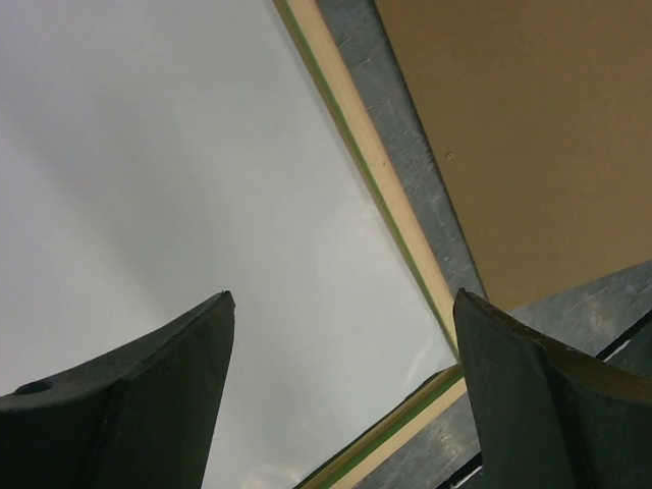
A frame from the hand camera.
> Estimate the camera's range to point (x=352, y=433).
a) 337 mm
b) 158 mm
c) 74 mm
a
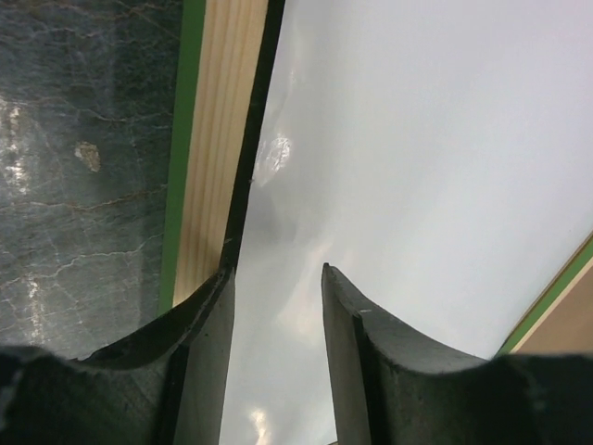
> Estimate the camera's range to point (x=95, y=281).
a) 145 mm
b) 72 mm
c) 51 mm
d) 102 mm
a
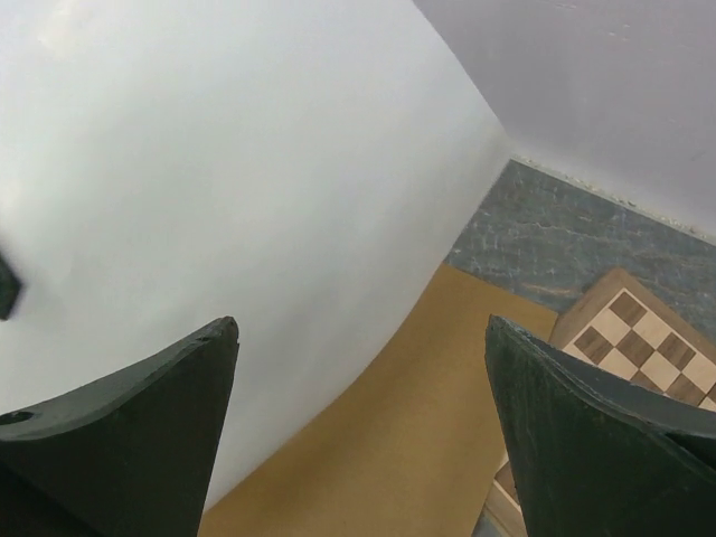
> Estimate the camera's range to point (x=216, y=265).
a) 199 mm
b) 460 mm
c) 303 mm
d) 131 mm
a
